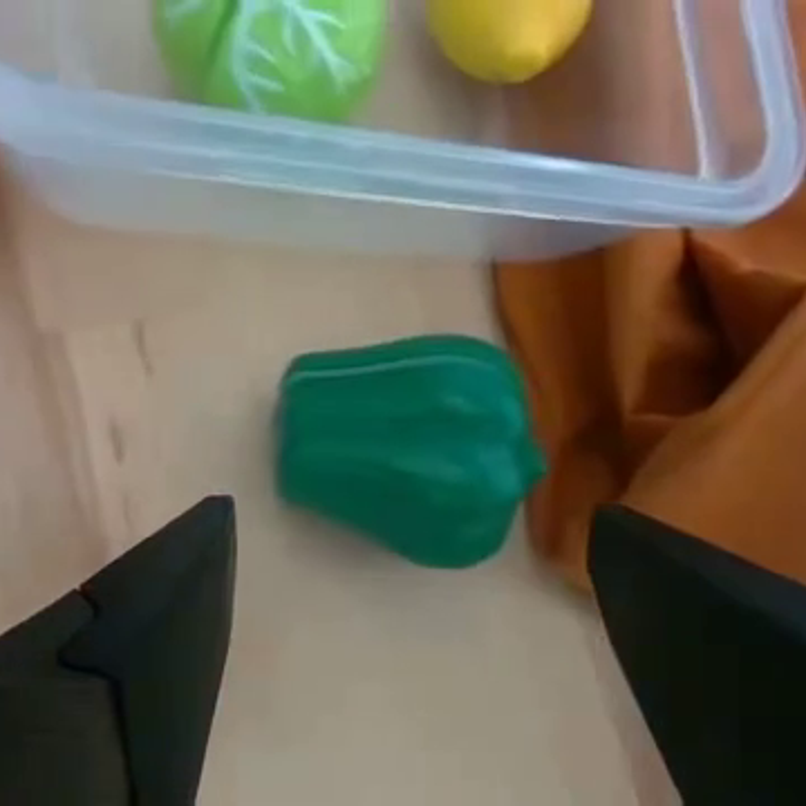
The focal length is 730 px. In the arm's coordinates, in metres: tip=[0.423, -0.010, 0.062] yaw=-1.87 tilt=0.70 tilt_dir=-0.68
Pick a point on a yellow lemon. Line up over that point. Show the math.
Yellow lemon: pixel (507, 36)
Spot straight below the gripper: (305, 564)
Gap right in the image ≈ 0.039 m
Gap up in the image ≈ 0.125 m
Image right, in the arm's axes = (cos(yaw), sin(yaw)) = (cos(-1.87), sin(-1.87)) = (-0.295, -0.956)
Image up, in the arm's axes = (-sin(yaw), cos(yaw)) = (0.956, -0.295)
Move = gap right · image right + gap up · image up = 0.039 · (-0.295, -0.956) + 0.125 · (0.956, -0.295) = (0.108, -0.074) m
New position = tip + move = (0.423, -0.010) + (0.108, -0.074) = (0.531, -0.084) m
Distance to move = √(0.108² + (-0.074)²) = 0.131 m
Already lined up (within 0.02 m)? 0.131 ≥ 0.02, so no
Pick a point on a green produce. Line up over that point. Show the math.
Green produce: pixel (406, 457)
Spot straight below the gripper: (305, 564)
Gap right in the image ≈ 0.009 m
Gap up in the image ≈ 0.018 m
Image right, in the arm's axes = (cos(yaw), sin(yaw)) = (cos(-1.87), sin(-1.87)) = (-0.295, -0.956)
Image up, in the arm's axes = (-sin(yaw), cos(yaw)) = (0.956, -0.295)
Move = gap right · image right + gap up · image up = 0.009 · (-0.295, -0.956) + 0.018 · (0.956, -0.295) = (0.015, -0.014) m
New position = tip + move = (0.423, -0.010) + (0.015, -0.014) = (0.438, -0.024) m
Distance to move = √(0.015² + (-0.014)²) = 0.021 m
Already lined up (within 0.02 m)? 0.021 ≥ 0.02, so no
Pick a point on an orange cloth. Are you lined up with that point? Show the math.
Orange cloth: pixel (755, 359)
Spot straight below the gripper: (305, 564)
Gap right in the image ≈ 0.077 m
Gap up in the image ≈ 0.037 m
Image right, in the arm's axes = (cos(yaw), sin(yaw)) = (cos(-1.87), sin(-1.87)) = (-0.295, -0.956)
Image up, in the arm's axes = (-sin(yaw), cos(yaw)) = (0.956, -0.295)
Move = gap right · image right + gap up · image up = 0.077 · (-0.295, -0.956) + 0.037 · (0.956, -0.295) = (0.013, -0.085) m
New position = tip + move = (0.423, -0.010) + (0.013, -0.085) = (0.436, -0.095) m
Distance to move = √(0.013² + (-0.085)²) = 0.086 m
Lined up (within 0.02 m)? 0.086 ≥ 0.02, so no
